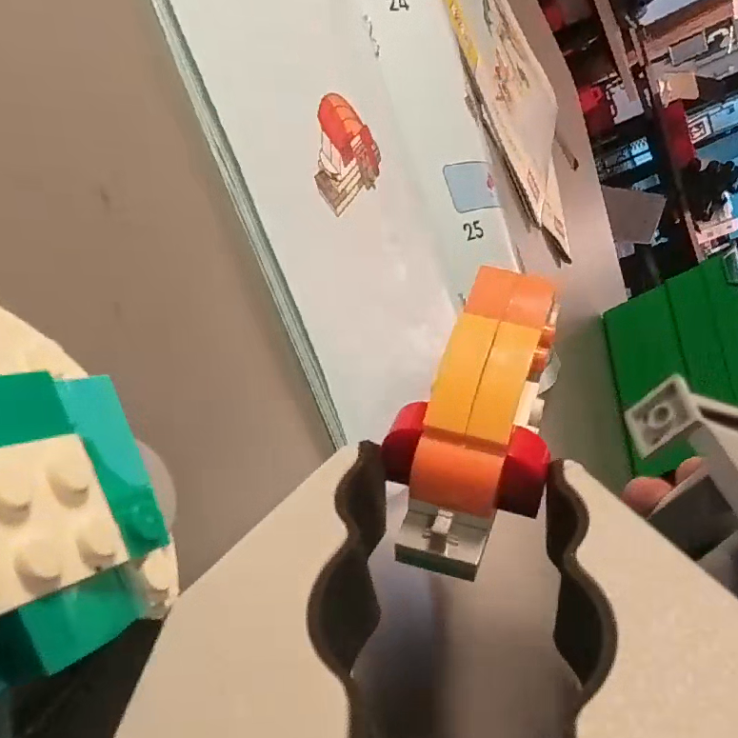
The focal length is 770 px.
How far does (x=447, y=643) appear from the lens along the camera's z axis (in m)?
0.194

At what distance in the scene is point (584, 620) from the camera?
0.306 ft

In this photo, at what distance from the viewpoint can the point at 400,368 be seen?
220mm

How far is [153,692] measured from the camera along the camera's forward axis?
0.081 metres

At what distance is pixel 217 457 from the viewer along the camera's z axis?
143 millimetres

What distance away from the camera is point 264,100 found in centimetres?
20.2

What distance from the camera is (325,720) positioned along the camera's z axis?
0.075 m
